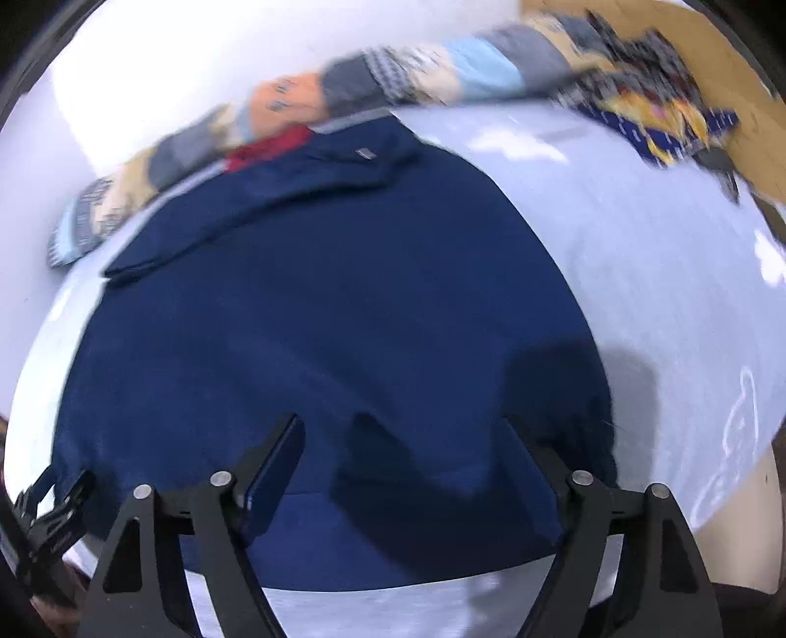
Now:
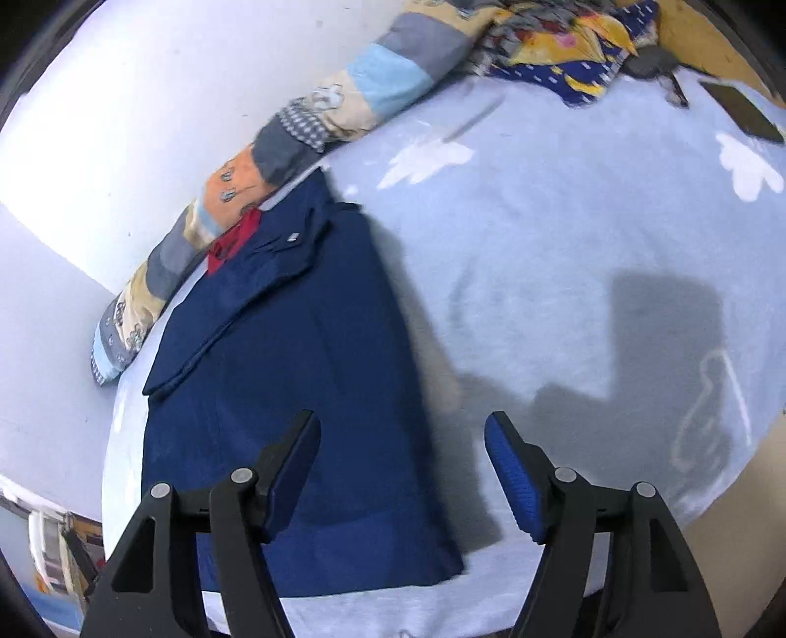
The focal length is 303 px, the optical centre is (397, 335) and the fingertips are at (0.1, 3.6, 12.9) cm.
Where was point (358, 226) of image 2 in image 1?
[455, 164]
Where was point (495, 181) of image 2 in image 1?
[588, 186]
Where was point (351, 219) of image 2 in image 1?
[443, 157]
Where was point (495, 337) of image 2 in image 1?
[609, 302]
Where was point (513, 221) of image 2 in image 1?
[608, 220]
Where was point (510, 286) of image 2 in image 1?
[616, 267]
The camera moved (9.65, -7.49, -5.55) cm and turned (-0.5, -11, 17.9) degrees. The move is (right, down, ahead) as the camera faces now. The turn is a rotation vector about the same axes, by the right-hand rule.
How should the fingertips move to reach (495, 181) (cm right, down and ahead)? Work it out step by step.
In image 1: (588, 186)
Lens distortion: too large to triangulate
Depth ~ 27.6 cm
Right of the camera ~ 10.3 cm
Down from the camera ~ -16.2 cm
Offset = (right, down, depth) - fingertips = (10.3, -16.2, 27.6) - (0.1, 3.6, 12.9) = (10.2, -19.8, 14.7) cm
Would closing now pinch that exact spot? no
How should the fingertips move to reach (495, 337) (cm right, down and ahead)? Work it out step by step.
In image 1: (609, 302)
Lens distortion: too large to triangulate
Depth ~ 20.1 cm
Right of the camera ~ 6.7 cm
Down from the camera ~ 0.1 cm
Offset = (right, down, depth) - fingertips = (6.7, 0.1, 20.1) - (0.1, 3.6, 12.9) = (6.6, -3.5, 7.2) cm
Would closing now pinch that exact spot? no
